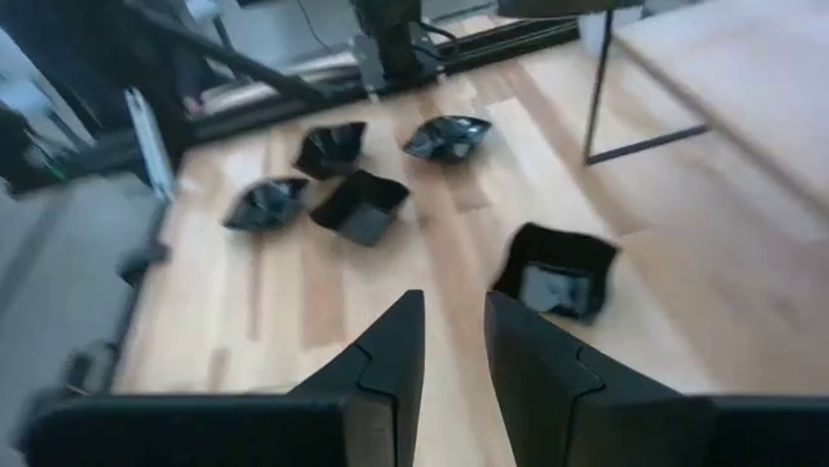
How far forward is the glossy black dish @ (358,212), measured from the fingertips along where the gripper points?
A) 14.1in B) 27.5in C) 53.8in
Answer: A
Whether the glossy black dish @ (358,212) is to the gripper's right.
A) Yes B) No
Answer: B
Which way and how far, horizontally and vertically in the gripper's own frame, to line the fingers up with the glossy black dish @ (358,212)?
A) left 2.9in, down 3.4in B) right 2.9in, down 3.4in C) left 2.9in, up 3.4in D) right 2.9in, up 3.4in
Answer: A
